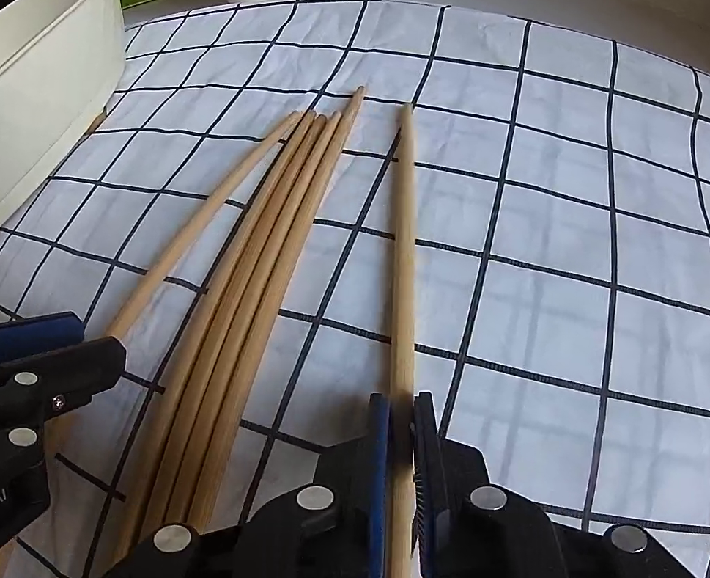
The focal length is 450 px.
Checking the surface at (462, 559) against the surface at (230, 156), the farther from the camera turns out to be the surface at (230, 156).
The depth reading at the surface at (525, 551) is 2 in.
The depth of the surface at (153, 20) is 11 in.
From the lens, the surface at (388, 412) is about 5 in away.
